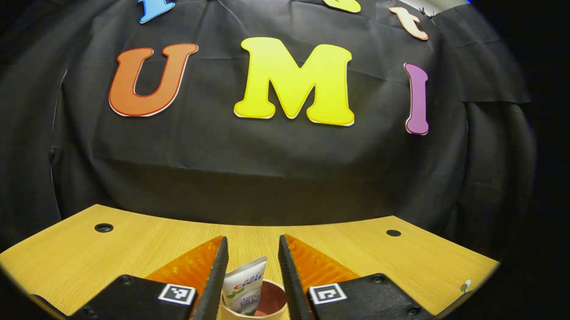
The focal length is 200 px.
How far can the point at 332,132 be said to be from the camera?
529 millimetres

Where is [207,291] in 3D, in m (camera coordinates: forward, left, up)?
(0.060, 0.031, -0.065)

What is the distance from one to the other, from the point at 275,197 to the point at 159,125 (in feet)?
1.279

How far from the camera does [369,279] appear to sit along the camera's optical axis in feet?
0.222

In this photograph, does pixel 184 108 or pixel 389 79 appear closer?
pixel 184 108

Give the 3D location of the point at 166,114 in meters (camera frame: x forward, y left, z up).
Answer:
(0.438, 0.312, 0.141)

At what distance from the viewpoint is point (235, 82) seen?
1.561 feet

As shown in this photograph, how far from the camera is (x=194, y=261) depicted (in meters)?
0.088

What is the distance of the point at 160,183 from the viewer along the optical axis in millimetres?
445

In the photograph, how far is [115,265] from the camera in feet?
0.648

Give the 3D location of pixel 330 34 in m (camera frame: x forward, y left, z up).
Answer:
(0.521, -0.175, 0.477)

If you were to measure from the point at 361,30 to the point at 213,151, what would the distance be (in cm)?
74.8

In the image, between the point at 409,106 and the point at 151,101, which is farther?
the point at 409,106

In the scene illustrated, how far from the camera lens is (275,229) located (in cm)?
51.4

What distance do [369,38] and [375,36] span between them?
6.0cm

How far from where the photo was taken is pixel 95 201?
396 mm

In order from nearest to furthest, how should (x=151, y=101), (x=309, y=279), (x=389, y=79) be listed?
(x=309, y=279) → (x=151, y=101) → (x=389, y=79)

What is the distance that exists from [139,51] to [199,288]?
2.338ft

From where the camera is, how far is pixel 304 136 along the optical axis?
513 millimetres

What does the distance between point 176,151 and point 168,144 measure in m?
0.031

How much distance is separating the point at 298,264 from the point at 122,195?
0.586m

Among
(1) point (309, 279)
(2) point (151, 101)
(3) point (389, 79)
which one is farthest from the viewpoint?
(3) point (389, 79)
